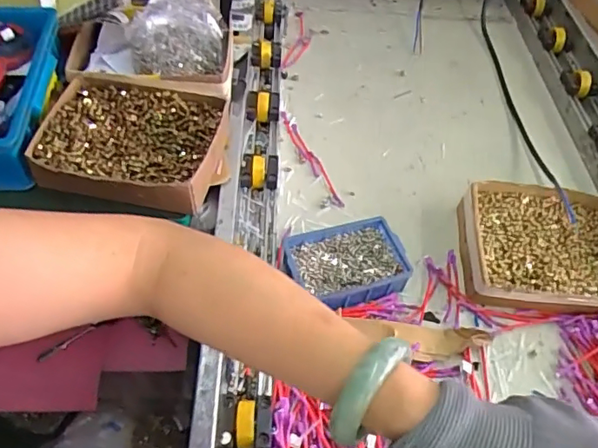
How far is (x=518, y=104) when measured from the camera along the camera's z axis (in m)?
1.054

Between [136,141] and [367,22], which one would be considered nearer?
[136,141]

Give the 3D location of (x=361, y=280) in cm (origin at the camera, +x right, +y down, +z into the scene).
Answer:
(7.8, 7.2, 67.8)

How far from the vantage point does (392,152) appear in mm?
878

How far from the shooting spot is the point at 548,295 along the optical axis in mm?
663

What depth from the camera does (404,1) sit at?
1.211m

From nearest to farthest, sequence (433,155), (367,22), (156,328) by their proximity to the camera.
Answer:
(433,155) < (156,328) < (367,22)

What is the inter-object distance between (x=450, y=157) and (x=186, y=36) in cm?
45.7

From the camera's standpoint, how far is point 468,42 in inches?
45.34

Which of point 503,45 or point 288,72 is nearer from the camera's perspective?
point 288,72

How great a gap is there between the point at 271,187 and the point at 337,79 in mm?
346

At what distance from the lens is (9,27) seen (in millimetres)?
756

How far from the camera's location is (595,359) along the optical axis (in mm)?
637

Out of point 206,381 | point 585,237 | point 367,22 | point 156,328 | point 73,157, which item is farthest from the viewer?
point 367,22

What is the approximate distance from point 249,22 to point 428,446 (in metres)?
0.865

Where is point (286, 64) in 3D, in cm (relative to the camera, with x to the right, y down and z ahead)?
(-2.4, -30.7, 103.3)

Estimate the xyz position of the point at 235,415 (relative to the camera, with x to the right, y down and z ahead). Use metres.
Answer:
(-0.064, 0.192, 0.538)

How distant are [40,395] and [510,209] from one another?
829 millimetres

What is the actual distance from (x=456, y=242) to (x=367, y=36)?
553mm

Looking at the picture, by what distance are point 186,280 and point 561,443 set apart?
23.2 cm

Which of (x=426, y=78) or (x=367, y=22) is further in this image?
(x=367, y=22)

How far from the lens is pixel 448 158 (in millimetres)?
875

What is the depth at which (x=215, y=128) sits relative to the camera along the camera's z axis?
2.335ft
